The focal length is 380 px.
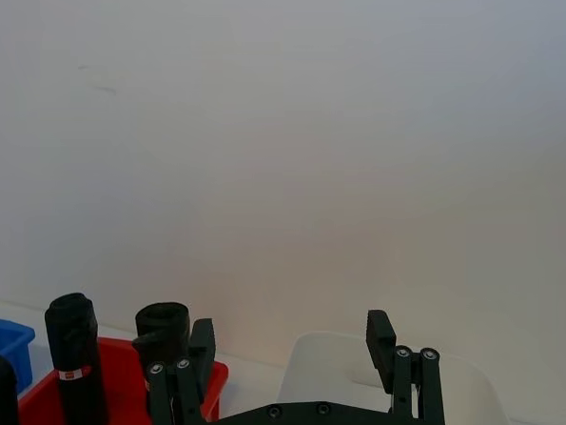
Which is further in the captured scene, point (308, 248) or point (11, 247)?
point (11, 247)

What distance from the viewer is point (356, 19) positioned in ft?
1.19

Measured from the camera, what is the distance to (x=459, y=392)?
1.235ft

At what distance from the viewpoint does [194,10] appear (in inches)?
15.77

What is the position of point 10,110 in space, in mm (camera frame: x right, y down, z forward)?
(-366, -138, 498)

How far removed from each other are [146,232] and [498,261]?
1.406 feet

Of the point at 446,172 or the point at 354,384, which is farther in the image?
the point at 354,384

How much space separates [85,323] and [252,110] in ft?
0.91

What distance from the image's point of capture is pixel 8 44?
469mm

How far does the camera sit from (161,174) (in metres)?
0.47

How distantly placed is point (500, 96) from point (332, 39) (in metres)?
0.17

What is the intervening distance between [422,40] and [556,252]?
0.25 metres

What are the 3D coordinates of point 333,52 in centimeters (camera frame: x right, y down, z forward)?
(5.1, -16.2, 37.8)

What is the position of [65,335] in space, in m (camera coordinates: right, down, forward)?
(-0.201, 0.114, 0.344)

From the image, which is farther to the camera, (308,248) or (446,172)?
(308,248)

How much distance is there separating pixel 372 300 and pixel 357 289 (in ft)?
0.07

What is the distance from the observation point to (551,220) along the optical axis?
14.71 inches

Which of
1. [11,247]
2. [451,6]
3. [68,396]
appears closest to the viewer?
[451,6]

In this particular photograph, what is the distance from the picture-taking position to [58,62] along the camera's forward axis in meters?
0.46

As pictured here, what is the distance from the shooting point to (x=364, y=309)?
0.46 meters

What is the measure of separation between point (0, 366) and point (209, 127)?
294 mm

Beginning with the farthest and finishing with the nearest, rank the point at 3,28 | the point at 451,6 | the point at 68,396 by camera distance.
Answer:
the point at 3,28 → the point at 68,396 → the point at 451,6

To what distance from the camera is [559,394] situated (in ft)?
1.40
